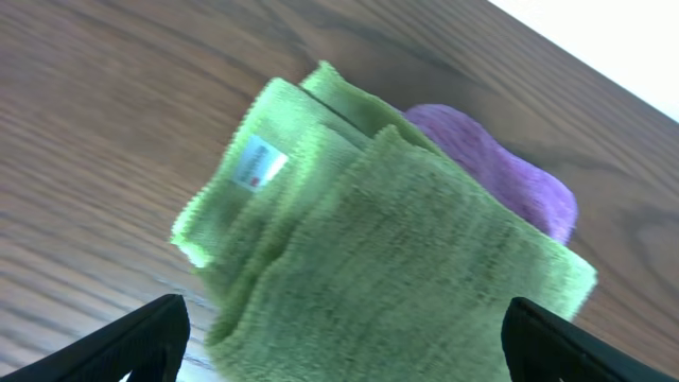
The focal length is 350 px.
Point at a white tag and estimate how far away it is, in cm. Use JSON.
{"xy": [262, 159], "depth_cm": 14.0}
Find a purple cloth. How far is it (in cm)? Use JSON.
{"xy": [532, 192], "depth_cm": 19.0}
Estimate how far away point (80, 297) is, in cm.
15.9
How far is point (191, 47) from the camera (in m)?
0.190
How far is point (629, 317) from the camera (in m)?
0.226
